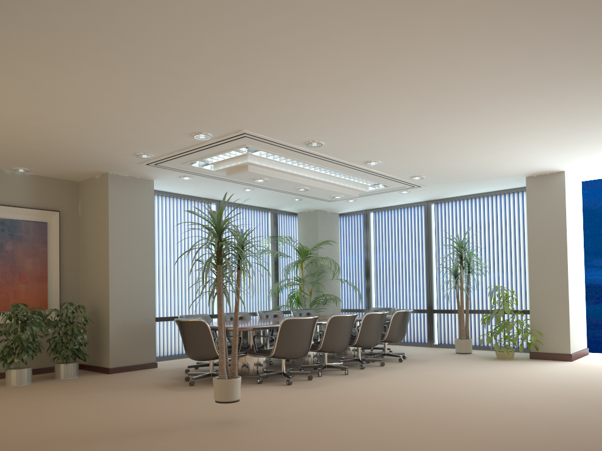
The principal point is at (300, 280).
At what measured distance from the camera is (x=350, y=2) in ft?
11.1

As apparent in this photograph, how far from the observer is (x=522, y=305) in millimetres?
9668

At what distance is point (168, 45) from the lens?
3925mm

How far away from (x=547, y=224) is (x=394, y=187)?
261 centimetres

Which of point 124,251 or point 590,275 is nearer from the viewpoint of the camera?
point 124,251

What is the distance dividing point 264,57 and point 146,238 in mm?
4803

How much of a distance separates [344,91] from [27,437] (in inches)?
162

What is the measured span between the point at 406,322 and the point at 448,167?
2.58 metres

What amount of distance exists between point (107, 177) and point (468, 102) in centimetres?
531

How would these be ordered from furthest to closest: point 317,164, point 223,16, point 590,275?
point 590,275 → point 317,164 → point 223,16

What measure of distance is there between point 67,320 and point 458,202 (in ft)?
24.6

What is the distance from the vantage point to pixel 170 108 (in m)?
5.25

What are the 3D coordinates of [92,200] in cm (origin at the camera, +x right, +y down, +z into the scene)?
(-329, -126, 816)

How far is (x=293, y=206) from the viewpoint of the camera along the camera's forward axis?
36.6 ft

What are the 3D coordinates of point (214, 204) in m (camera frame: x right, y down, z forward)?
(-1.73, -1.53, 10.32)

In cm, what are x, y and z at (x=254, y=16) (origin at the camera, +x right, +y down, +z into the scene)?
(-32, -180, 354)

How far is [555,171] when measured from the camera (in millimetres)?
8293

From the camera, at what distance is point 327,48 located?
4020 mm

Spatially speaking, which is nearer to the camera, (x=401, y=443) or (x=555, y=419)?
(x=401, y=443)

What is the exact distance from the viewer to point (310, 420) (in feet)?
15.4

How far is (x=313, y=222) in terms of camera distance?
38.4 ft

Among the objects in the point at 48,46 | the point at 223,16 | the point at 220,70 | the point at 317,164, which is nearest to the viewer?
the point at 223,16

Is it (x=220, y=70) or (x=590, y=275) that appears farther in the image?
(x=590, y=275)
